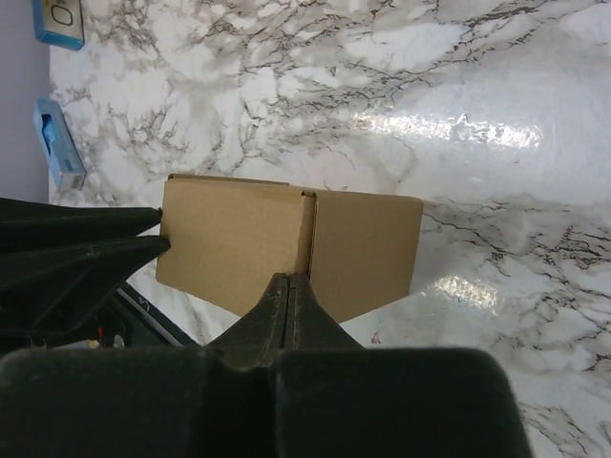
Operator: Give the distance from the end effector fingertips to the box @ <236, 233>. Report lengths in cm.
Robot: 3.9
